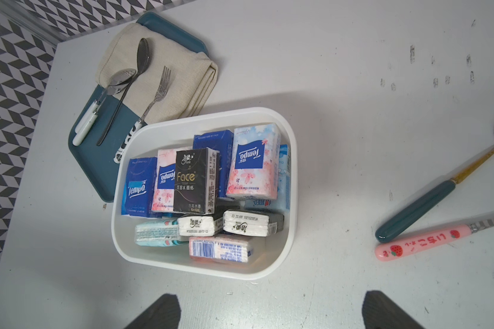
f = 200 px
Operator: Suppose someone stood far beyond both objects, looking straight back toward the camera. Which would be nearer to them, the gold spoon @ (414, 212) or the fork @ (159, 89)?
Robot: the fork
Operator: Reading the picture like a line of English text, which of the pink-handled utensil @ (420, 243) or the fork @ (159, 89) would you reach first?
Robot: the fork
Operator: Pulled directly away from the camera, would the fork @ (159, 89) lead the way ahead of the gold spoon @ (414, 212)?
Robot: yes
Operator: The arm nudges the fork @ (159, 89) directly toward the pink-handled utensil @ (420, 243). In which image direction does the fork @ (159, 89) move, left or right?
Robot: right
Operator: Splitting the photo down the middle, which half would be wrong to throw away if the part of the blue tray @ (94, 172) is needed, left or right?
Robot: left
